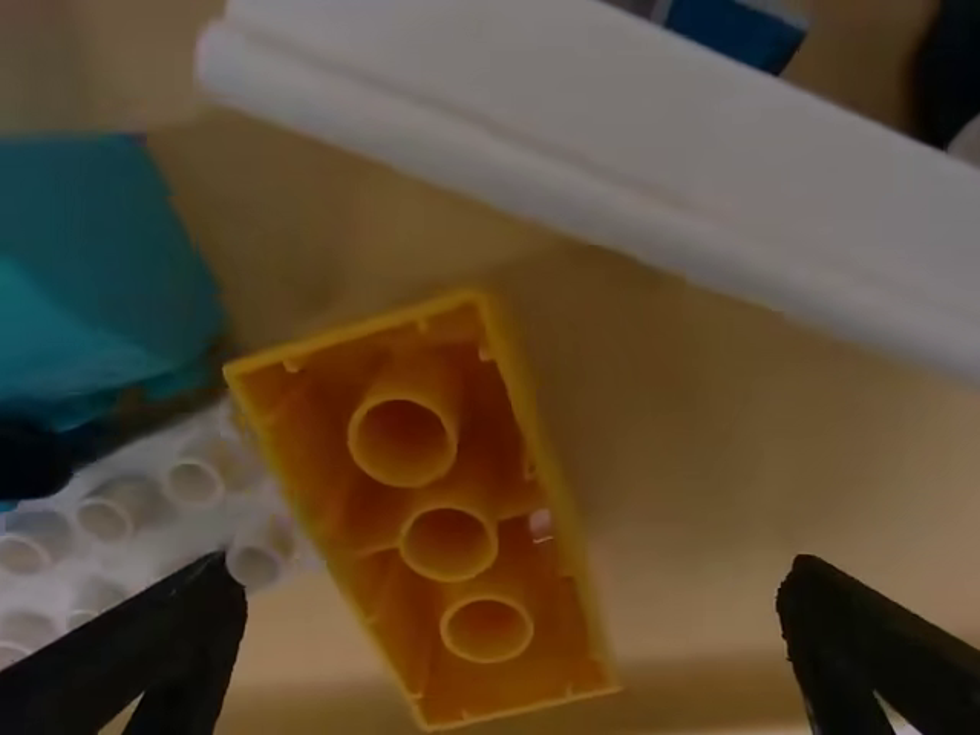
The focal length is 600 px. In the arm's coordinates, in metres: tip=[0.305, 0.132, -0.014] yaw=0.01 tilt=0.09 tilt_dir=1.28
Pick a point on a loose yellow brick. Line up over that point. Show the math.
Loose yellow brick: pixel (446, 619)
Spot straight below the gripper: (506, 590)
Gap right in the image ≈ -0.009 m
Gap up in the image ≈ 0.002 m
Image right, in the arm's axes = (cos(yaw), sin(yaw)) = (cos(0.01), sin(0.01)) = (1.000, 0.010)
Image up, in the arm's axes = (-sin(yaw), cos(yaw)) = (-0.010, 1.000)
Move = gap right × image right + gap up × image up = -0.009 × (1.000, 0.010) + 0.002 × (-0.010, 1.000) = (-0.009, 0.002) m
Target = tip + move = (0.305, 0.132) + (-0.009, 0.002) = (0.296, 0.134) m
Distance to move = √((-0.009)² + 0.002²) = 0.009 m
Lined up already (within 0.02 m)? 0.009 < 0.02, so yes
